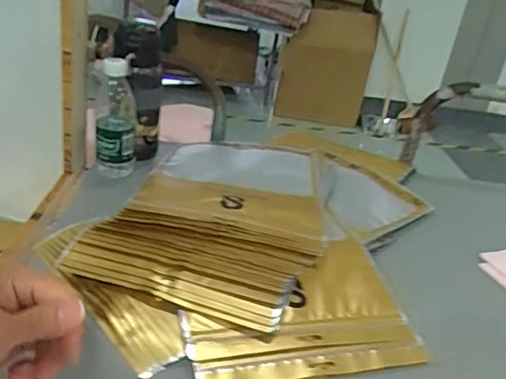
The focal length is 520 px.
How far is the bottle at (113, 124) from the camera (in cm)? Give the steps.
Endpoints: (115, 58), (115, 177)
True span: about 17.9 cm
Span in pixels = 177 - 58 = 119 px
Depth = focal length * true span / span in pixels = 520 * 17.9 / 119 = 78.2 cm
